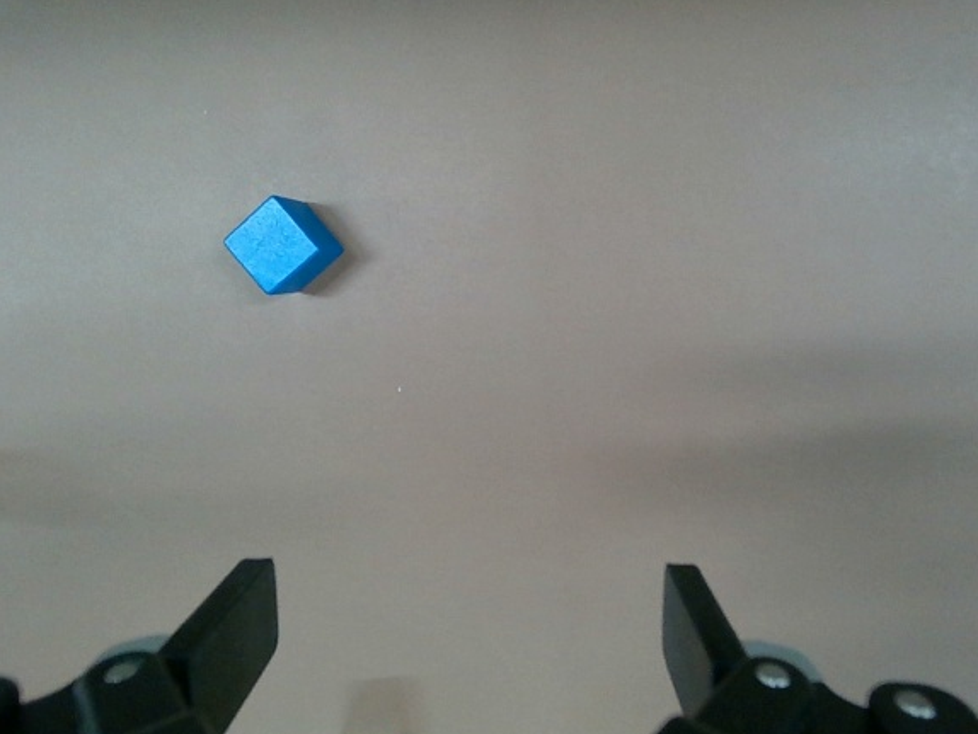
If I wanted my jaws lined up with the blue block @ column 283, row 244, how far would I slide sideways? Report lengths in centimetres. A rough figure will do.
Left: 14 cm.
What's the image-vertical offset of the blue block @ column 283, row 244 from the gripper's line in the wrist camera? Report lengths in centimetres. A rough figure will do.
Up: 9 cm.
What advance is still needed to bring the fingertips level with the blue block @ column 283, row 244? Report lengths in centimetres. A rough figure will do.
29 cm.
